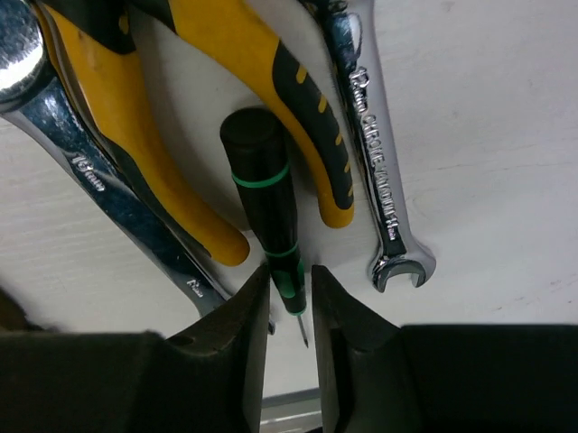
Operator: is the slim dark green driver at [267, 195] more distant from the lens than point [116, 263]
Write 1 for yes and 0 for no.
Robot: 0
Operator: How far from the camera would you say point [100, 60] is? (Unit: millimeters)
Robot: 72 millimeters
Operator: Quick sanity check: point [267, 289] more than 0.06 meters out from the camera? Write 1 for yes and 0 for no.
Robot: 1
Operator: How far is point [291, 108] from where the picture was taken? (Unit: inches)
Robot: 3.2 inches
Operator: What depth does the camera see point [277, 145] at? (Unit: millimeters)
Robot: 89 millimeters
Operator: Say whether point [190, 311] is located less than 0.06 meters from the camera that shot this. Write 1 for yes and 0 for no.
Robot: 0
